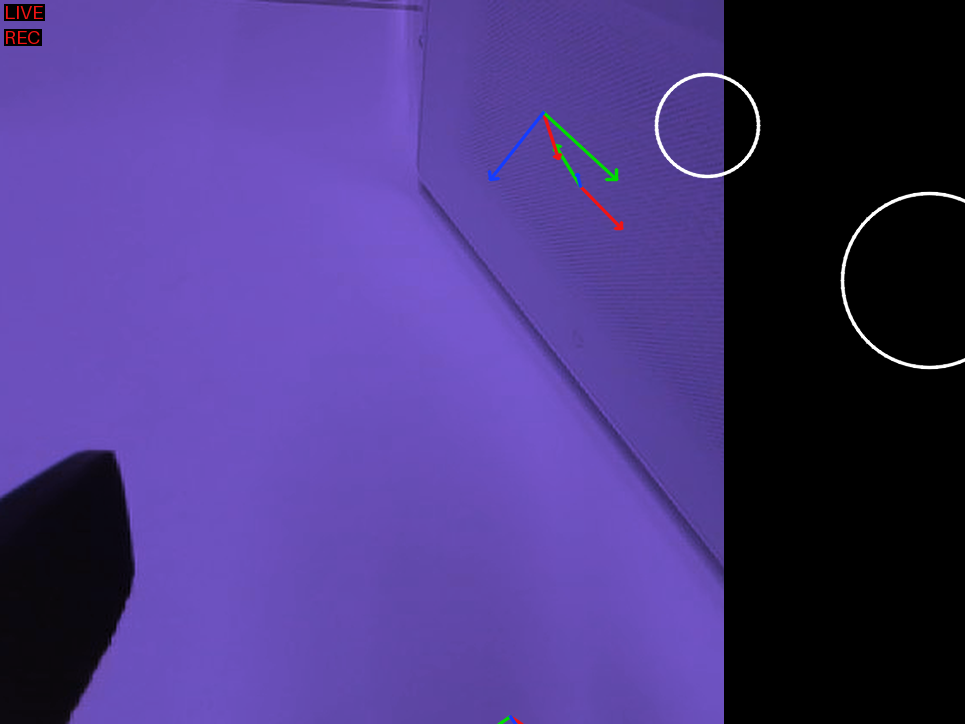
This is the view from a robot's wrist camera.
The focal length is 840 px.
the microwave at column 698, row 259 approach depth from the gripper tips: 20.1 cm.
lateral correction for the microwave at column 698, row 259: Right.
